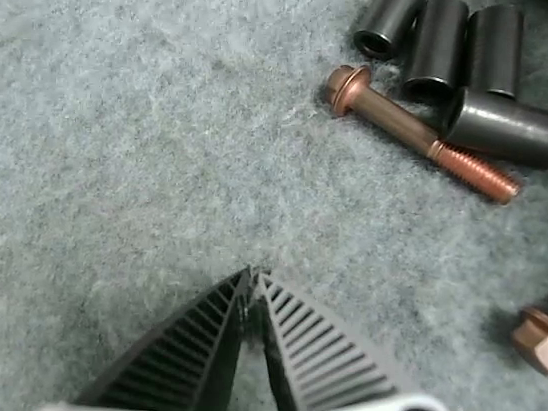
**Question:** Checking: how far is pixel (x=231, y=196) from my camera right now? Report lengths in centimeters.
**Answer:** Close to 17.7 centimeters.

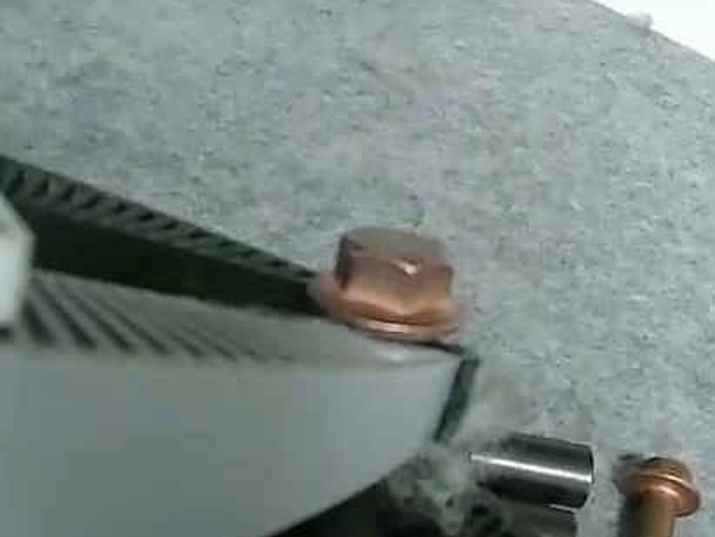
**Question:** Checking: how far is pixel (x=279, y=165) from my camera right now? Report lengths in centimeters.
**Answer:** Close to 30.8 centimeters.

